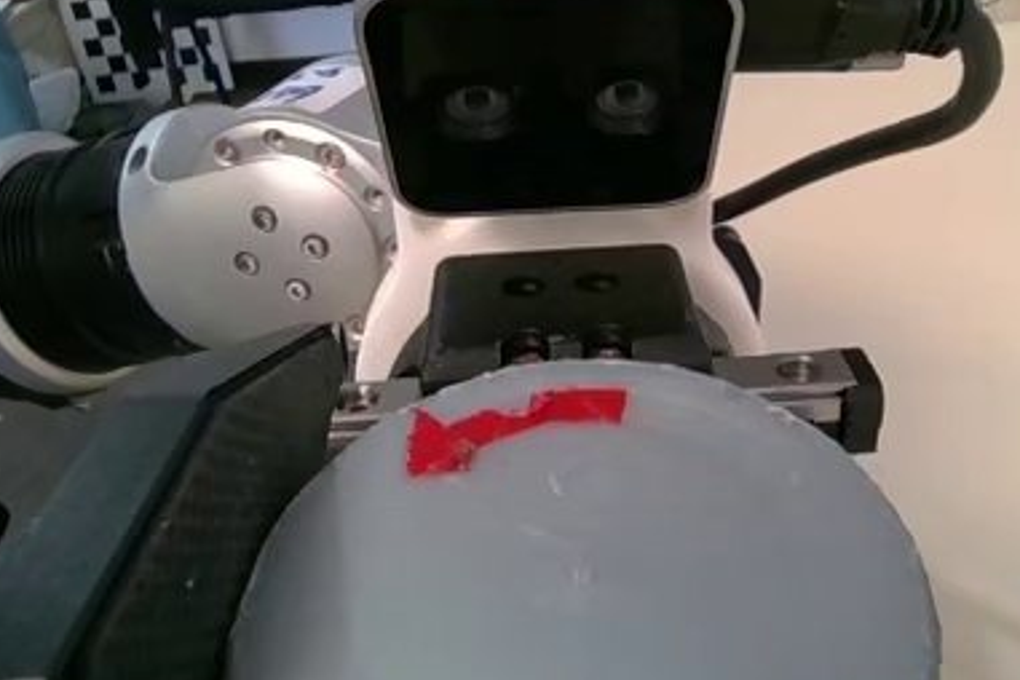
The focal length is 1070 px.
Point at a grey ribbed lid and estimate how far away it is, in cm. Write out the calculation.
Position in the image: (609, 673)
Edges: (234, 642), (938, 642)
Size in the image = 938 − 234 = 704 px
Actual size ≈ 4.8 cm
Distance from the camera = focal length × actual size ÷ size in the image = 1070 × 4.8 ÷ 704 = 7.3 cm
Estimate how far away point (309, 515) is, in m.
0.081
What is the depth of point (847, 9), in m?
0.150
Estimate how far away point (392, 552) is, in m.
0.076
